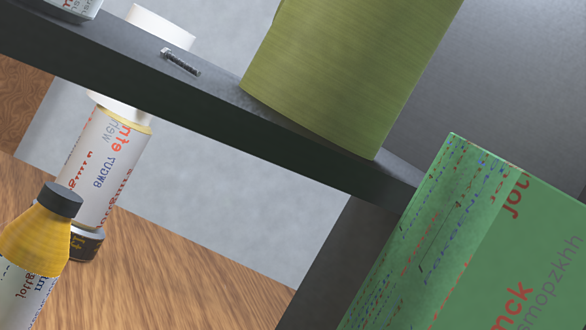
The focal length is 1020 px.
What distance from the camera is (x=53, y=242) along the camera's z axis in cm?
71.1

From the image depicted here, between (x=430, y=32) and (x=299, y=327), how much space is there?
316 millimetres

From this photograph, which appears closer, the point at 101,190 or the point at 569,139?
the point at 569,139

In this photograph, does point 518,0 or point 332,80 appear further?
point 518,0

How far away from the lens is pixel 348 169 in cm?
49.0

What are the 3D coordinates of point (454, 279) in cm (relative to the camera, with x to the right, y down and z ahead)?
(5.4, 3.8, 34.1)

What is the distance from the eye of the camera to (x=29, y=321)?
72.4 centimetres

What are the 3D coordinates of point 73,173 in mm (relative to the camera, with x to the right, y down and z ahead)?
(-226, 9, 1053)

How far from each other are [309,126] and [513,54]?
0.26 meters

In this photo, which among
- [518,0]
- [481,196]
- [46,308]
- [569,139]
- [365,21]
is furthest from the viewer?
[46,308]

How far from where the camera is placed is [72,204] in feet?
2.34

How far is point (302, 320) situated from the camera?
0.77 m

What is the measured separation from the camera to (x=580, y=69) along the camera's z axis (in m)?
0.69

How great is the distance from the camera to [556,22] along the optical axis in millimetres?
705

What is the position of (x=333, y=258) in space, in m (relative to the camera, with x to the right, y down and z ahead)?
(0.030, 0.070, 0.768)

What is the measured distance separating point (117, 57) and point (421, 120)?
413 millimetres

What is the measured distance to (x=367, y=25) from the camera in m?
0.51

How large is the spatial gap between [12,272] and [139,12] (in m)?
0.41

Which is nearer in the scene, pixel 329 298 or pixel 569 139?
pixel 569 139

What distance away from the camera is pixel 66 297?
3.124 ft

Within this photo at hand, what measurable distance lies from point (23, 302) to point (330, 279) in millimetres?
223

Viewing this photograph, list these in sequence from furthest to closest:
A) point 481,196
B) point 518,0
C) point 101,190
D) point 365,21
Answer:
point 101,190 > point 518,0 > point 365,21 > point 481,196

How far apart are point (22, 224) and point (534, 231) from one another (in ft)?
1.52
